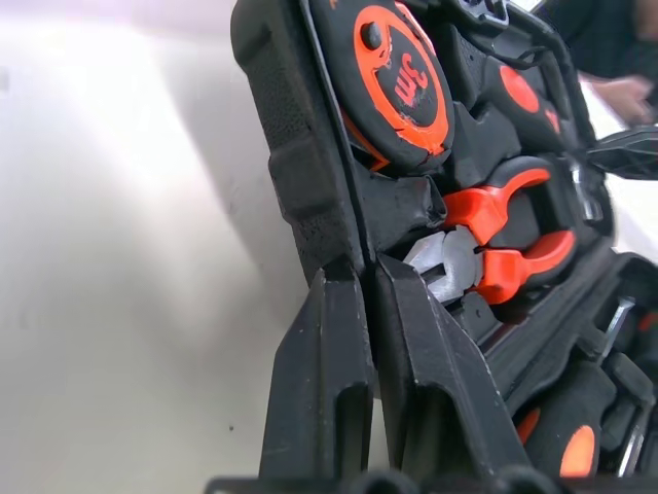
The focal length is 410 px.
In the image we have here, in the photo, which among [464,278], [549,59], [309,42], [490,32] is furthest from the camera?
[549,59]

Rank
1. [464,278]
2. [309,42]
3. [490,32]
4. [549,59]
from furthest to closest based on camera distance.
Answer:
[549,59] → [490,32] → [464,278] → [309,42]

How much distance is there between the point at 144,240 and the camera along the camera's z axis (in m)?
0.119

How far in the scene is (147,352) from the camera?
0.338ft

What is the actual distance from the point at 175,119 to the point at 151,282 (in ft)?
0.229

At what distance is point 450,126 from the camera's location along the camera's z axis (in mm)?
124

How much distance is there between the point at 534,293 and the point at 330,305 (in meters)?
0.109

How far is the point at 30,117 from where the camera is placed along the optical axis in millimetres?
122

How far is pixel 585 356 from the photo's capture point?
0.151m

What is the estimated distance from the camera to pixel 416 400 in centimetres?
6.1

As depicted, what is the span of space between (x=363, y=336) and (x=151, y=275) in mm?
74

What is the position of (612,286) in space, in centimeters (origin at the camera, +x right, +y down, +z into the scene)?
(12.6, 1.7, 18.0)

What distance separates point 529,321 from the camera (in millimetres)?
139

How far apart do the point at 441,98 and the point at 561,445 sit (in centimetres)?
11.0

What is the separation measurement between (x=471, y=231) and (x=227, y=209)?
0.268 feet

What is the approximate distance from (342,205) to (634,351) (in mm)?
167

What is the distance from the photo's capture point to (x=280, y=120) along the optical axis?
99 mm

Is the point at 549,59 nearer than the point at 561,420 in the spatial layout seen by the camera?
No

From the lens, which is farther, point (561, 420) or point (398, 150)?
point (561, 420)

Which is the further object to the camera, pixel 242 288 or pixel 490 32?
pixel 490 32

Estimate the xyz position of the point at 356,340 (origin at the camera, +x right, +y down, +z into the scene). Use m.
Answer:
(0.004, 0.015, 0.066)

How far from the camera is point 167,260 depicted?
0.119 meters

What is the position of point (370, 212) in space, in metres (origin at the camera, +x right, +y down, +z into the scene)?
(0.011, -0.009, 0.105)
